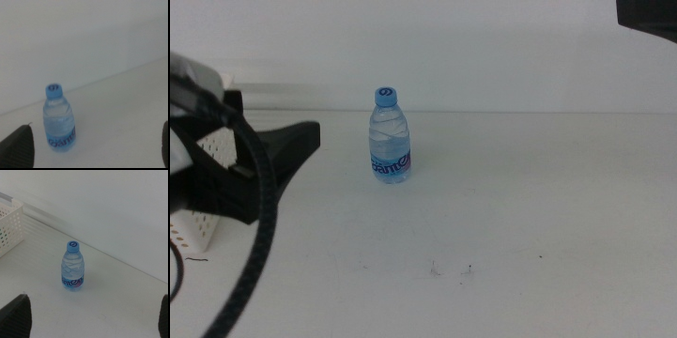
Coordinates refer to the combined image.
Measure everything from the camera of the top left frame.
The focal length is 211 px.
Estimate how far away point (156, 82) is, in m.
0.67
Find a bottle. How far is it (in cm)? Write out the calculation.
Location: (58, 116)
Edge pixels: (43, 120), (73, 114)
Apparent span = √((73 − 43)² + (120 − 114)²) = 31 px
Actual span ≈ 6.1 cm
Depth = focal length × actual span / apparent span = 211 × 6.1 / 31 = 41.5 cm
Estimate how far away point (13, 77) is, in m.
0.54
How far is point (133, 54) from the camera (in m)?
0.71
